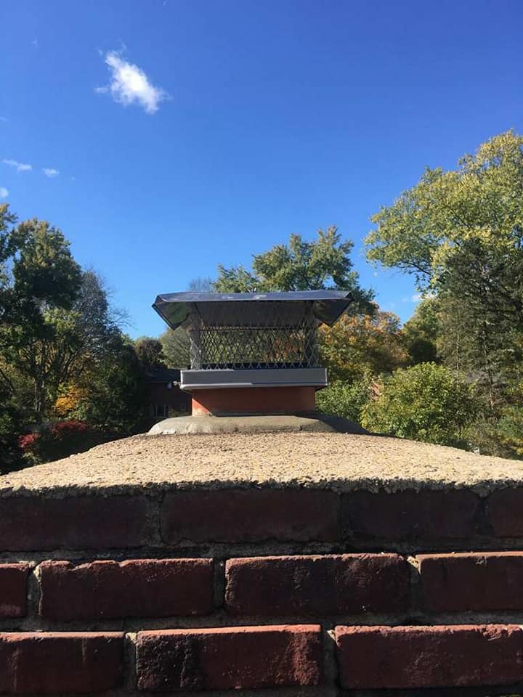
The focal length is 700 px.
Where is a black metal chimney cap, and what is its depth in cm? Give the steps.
Pixel: (315, 298)
Edge pixels: (152, 305), (353, 299)
Size in pixels = sqrt((353 - 152)^2 + (305 - 299)^2) = 201 px
Physical size ≈ 44.4 cm
Depth = focal length * physical size / size in pixels = 700 * 44.4 / 201 = 154.6 cm
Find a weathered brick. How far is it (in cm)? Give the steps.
Pixel: (229, 658)
Edge pixels: (136, 662), (321, 653)
Size in pixels = sqrt((321 - 136)^2 + (662 - 653)^2) = 185 px
Physical size ≈ 19.2 cm
Depth = focal length * physical size / size in pixels = 700 * 19.2 / 185 = 72.6 cm
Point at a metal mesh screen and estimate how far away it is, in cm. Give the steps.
Pixel: (253, 337)
Edge pixels: (191, 337), (316, 335)
Size in pixels = sqrt((316 - 191)^2 + (337 - 335)^2) = 125 px
Physical size ≈ 28.3 cm
Depth = focal length * physical size / size in pixels = 700 * 28.3 / 125 = 158.5 cm
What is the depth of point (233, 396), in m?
1.49
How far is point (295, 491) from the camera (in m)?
0.75
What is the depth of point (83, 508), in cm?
74.7
